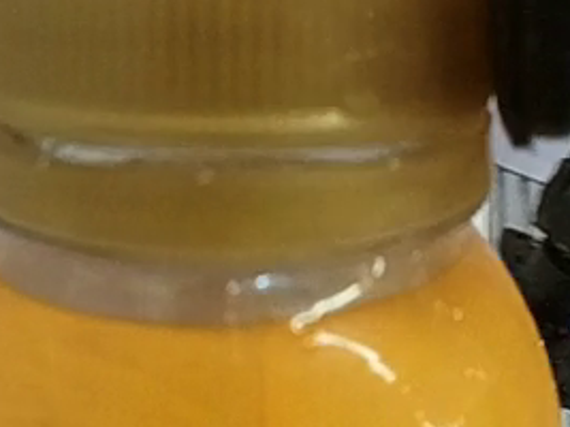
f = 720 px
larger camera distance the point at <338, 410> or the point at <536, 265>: the point at <536, 265>
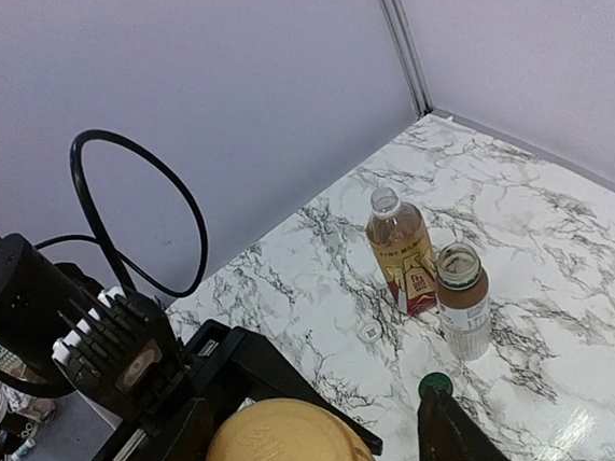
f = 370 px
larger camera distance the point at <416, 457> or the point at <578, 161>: the point at <578, 161>
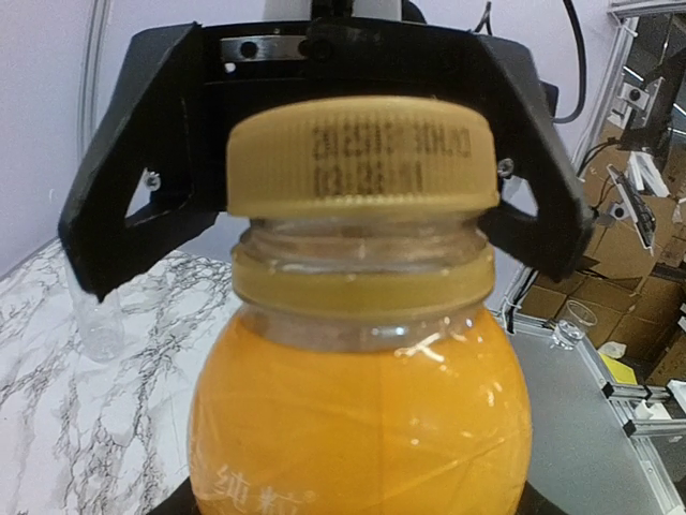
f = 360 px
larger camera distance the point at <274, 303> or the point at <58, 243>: the point at <58, 243>
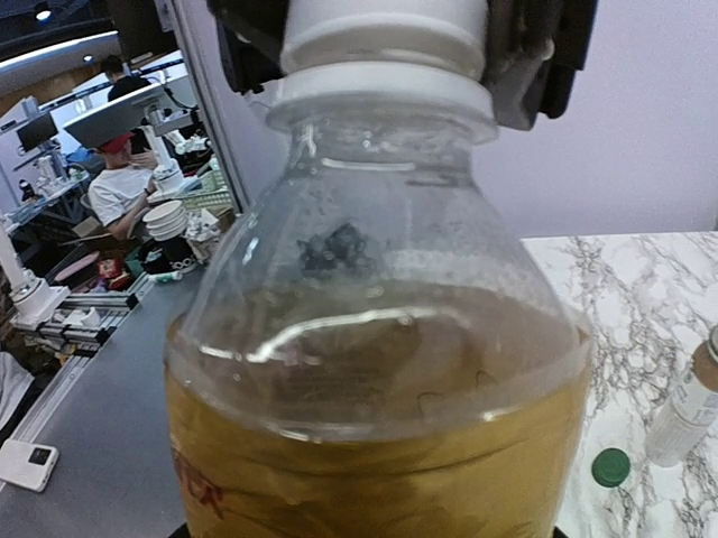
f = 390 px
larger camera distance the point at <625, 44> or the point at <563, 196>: the point at <563, 196>
